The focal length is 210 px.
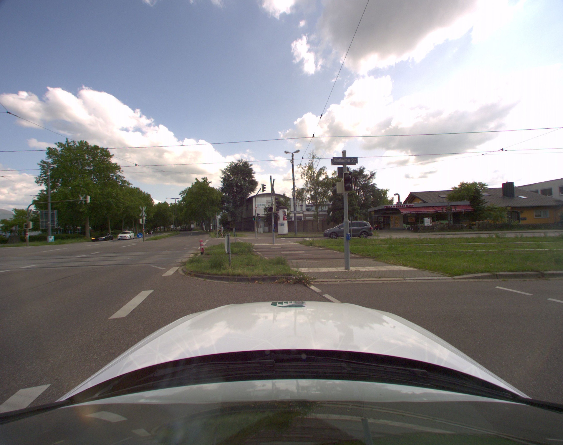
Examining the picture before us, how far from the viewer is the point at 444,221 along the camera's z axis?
3202 cm

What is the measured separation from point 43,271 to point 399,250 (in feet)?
49.9

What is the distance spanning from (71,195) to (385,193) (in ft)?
244

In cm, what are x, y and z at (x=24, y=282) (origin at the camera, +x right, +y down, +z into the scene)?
(-766, 177, 617)

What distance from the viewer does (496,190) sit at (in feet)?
132

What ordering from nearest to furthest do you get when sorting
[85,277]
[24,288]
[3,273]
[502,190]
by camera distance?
[24,288], [85,277], [3,273], [502,190]

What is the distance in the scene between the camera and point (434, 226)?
27.9 meters

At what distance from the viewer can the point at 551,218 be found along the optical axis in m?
33.0

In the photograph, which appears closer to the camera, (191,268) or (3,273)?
(191,268)

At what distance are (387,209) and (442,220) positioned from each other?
8048 mm

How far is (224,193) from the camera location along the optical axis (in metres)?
53.4

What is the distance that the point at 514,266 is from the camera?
5.70m

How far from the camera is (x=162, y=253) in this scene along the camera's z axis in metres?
12.7

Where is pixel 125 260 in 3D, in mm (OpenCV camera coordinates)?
(-7998, 1924, 10516)

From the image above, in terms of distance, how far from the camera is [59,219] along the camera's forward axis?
38.5 meters

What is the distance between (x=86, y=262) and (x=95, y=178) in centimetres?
4076

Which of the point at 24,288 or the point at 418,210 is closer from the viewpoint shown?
the point at 24,288

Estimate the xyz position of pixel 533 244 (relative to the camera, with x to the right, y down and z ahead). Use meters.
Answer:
(13.46, 1.26, 11.44)

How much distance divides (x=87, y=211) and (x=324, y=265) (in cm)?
4707

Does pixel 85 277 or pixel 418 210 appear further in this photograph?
pixel 418 210

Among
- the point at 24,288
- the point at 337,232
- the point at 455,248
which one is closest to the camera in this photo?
the point at 24,288

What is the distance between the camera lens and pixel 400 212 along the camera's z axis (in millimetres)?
33296

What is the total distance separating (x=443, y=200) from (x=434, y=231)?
13.3 meters
